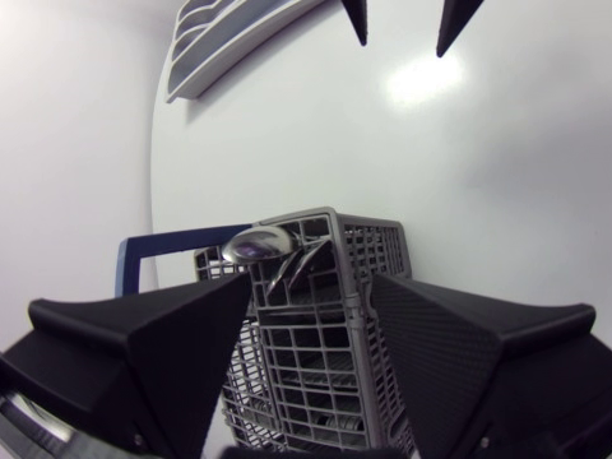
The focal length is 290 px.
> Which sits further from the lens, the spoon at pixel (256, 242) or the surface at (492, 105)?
the surface at (492, 105)
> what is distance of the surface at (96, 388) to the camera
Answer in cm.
3 cm
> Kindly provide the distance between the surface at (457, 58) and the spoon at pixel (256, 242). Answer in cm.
24 cm
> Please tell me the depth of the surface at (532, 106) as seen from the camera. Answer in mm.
171 mm
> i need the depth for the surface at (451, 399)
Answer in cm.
5 cm
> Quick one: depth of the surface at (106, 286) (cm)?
47 cm
